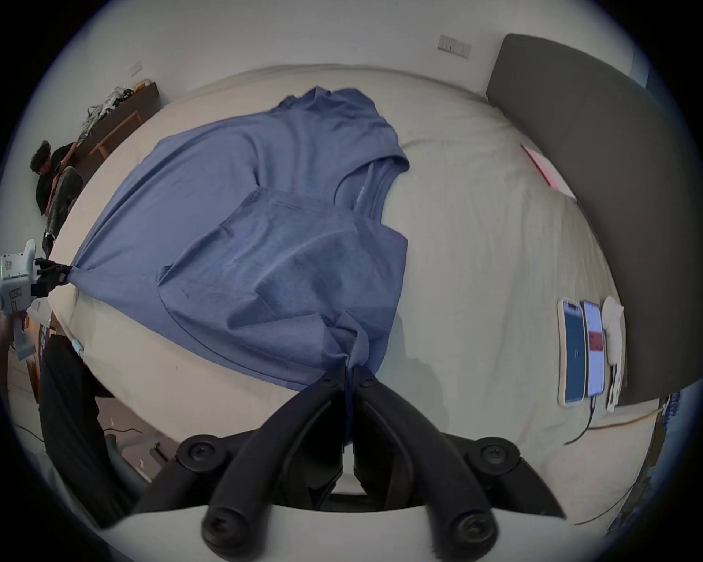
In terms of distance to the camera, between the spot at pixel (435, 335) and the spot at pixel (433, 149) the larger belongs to the spot at pixel (433, 149).
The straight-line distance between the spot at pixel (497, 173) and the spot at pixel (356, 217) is 33.3 cm.
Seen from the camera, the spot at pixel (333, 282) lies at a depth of 18.9 cm.
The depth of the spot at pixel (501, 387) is 16.7 cm.
